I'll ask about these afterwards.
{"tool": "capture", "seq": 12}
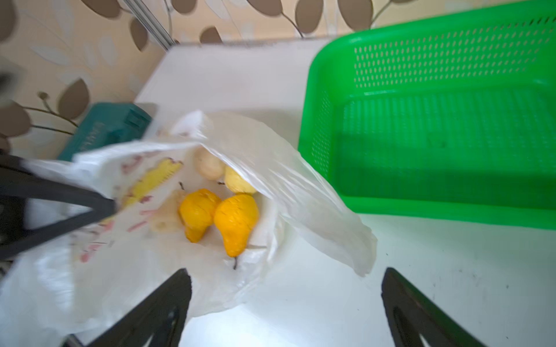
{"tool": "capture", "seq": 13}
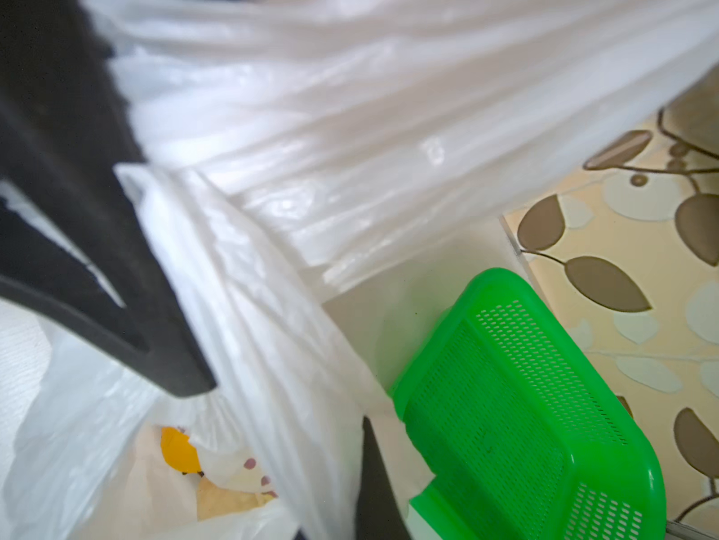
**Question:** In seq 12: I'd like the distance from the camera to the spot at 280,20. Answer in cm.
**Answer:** It's roughly 47.8 cm from the lens.

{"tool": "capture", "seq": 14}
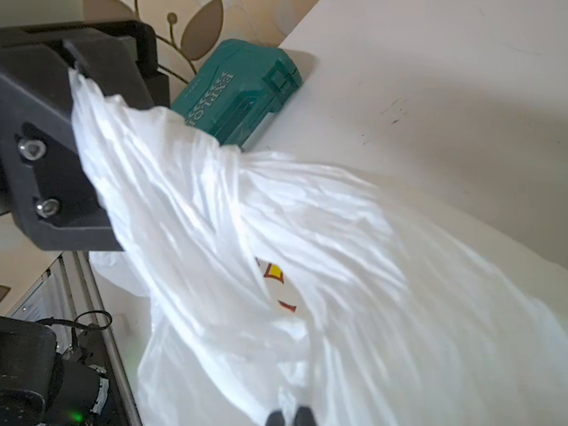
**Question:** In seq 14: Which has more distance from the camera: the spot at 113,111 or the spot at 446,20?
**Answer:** The spot at 446,20, by depth.

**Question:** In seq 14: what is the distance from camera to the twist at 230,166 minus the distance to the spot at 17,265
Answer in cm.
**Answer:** Depth difference is -57.5 cm.

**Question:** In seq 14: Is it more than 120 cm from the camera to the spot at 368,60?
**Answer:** No.

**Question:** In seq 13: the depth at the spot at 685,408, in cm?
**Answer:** Maybe 48.6 cm.

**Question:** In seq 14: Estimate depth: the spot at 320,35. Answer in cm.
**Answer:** Close to 64.1 cm.

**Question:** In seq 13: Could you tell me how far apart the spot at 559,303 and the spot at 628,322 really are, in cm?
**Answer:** Just about 9.2 cm.

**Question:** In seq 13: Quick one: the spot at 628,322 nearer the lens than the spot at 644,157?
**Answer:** No.

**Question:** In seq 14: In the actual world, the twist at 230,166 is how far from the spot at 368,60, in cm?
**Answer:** Just about 49.4 cm.

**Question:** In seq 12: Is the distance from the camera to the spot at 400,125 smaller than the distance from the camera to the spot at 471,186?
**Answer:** No.

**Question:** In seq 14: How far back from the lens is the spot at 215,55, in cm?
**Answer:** 68.3 cm from the camera.

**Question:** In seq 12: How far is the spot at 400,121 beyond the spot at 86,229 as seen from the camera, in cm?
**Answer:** 14.4 cm more distance.

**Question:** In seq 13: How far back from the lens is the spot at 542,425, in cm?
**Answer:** 46.8 cm.

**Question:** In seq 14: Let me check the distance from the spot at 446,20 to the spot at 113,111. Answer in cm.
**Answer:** It comes to 51.2 cm.

